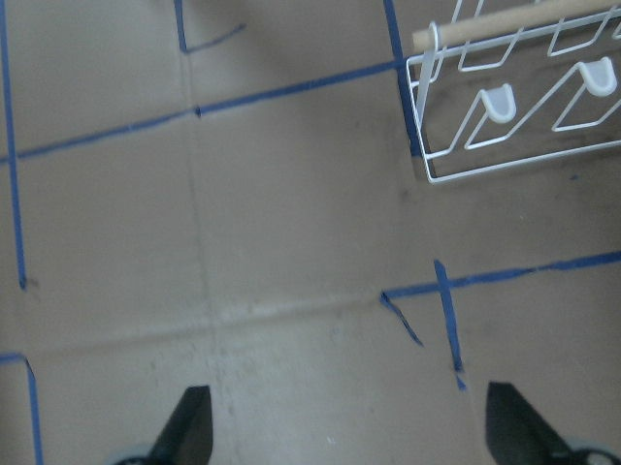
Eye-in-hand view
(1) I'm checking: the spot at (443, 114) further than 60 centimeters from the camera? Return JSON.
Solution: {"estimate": false}
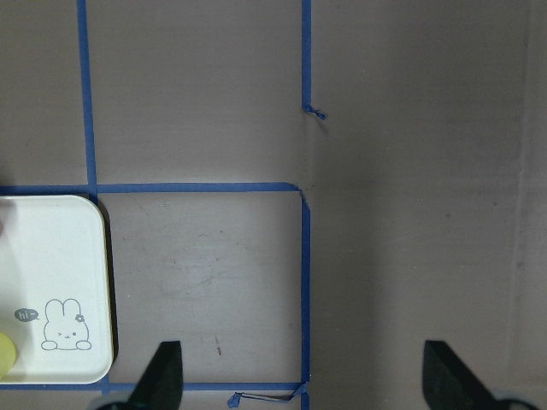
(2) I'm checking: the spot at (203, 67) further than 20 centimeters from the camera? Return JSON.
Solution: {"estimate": true}
